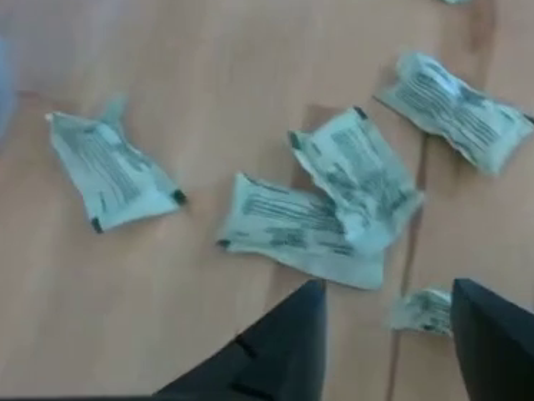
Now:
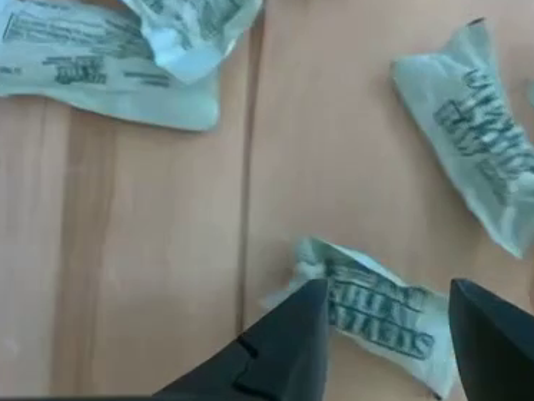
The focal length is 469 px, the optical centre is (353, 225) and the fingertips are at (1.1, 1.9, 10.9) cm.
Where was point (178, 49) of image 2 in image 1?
[360, 228]
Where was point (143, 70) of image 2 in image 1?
[332, 242]
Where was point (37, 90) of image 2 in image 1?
[257, 250]
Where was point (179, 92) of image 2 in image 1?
[357, 260]
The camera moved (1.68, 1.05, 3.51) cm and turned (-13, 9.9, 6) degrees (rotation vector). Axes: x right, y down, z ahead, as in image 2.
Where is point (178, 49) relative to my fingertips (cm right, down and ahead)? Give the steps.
Same point in image 1: (360, 228)
Lens distortion: small
Corrected for the turn = (360, 228) rotated by (13, -9.9, -6) degrees = (272, 123)
Disparity in x = 272 - 178 = 94 px
Pixels from centre = 272 - 353 = -81 px
Depth = (focal length * move right - pixels from centre * move ahead) / disparity = (469 * 1.68 - (-81) * 3.51) / 94 = (787.92 - (-284.31)) / 94 = 1072.23 / 94 = 11.4 cm
Right of the camera = (x - centre x) * depth / focal length = (178 - 353) * 11.4 / 469 = -4.3 cm
Down from the camera = (y - centre y) * depth / focal length = (49 - 225) * 11.4 / 469 = -4.3 cm
From the fingertips = (right, down, depth) - fingertips = (-4.3, -4.3, 11.4) - (1.1, 1.9, 10.9) = (-5.4, -6.2, 0.5) cm
Between the fingers? no
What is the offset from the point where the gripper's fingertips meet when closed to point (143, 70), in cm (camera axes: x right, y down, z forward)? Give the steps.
Same point in image 1: (332, 242)
Lens distortion: small
Corrected for the turn = (332, 242) rotated by (13, -9.9, -6) degrees = (244, 140)
Disparity in x = 244 - 143 = 101 px
Pixels from centre = 244 - 353 = -109 px
Depth = (focal length * move right - pixels from centre * move ahead) / disparity = (469 * 1.68 - (-109) * 3.51) / 101 = (787.92 - (-382.59)) / 101 = 1170.51 / 101 = 11.6 cm
Right of the camera = (x - centre x) * depth / focal length = (143 - 353) * 11.6 / 469 = -5.2 cm
Down from the camera = (y - centre y) * depth / focal length = (70 - 225) * 11.6 / 469 = -3.8 cm
From the fingertips = (right, down, depth) - fingertips = (-5.2, -3.8, 11.6) - (1.1, 1.9, 10.9) = (-6.3, -5.7, 0.7) cm
Between the fingers? no
